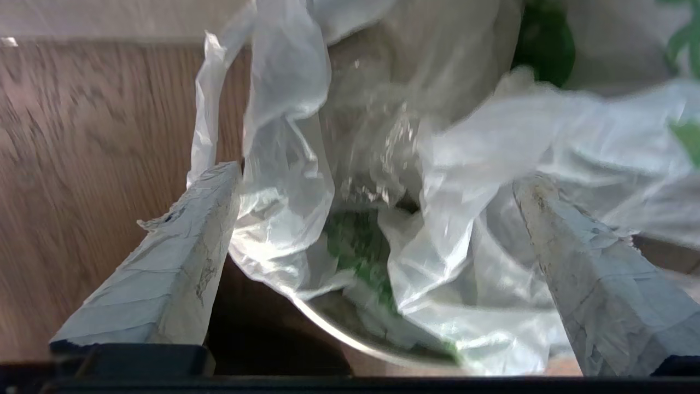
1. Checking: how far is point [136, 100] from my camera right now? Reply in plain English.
From the viewpoint of this photo, point [136, 100] is 408mm away.
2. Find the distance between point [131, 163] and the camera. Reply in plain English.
Relative to the camera, point [131, 163] sits at a depth of 435mm.
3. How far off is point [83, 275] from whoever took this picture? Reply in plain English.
The camera is separated from point [83, 275] by 496mm.
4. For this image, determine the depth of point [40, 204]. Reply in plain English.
The camera sees point [40, 204] at a depth of 455mm.
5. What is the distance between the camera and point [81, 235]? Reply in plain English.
The image puts point [81, 235] at a depth of 472mm.
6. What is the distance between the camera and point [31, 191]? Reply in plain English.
The camera sees point [31, 191] at a depth of 447mm.
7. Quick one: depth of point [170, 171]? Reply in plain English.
Measured from the camera, point [170, 171] is 439mm away.
